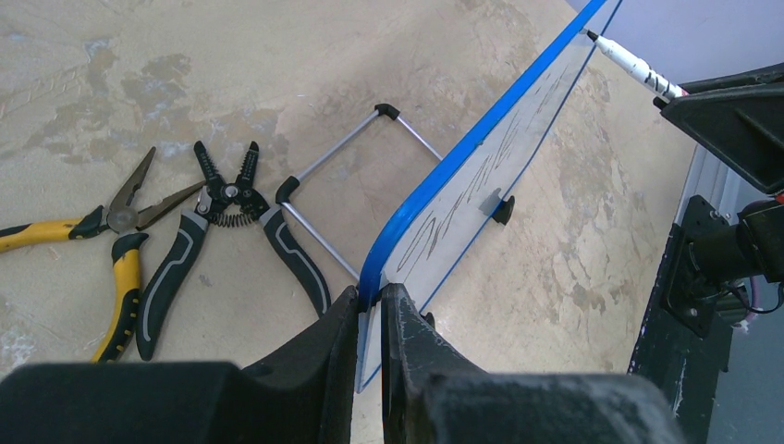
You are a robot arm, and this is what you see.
Q: Someone sees this photo reflected in a mirror. Which half, left or right, should they look at to find the yellow-handled pliers near (x=118, y=217)?
A: Right
Q: Suppose someone rolled the yellow-handled pliers near (x=118, y=217) directly at the marker near (x=627, y=60). Would it head toward the left or right of the photo?
A: Right
Q: If the gripper pushed the marker near (x=627, y=60) sideways away from itself, which way would the marker near (x=627, y=60) slide, right or left, from the camera's view?
A: Right
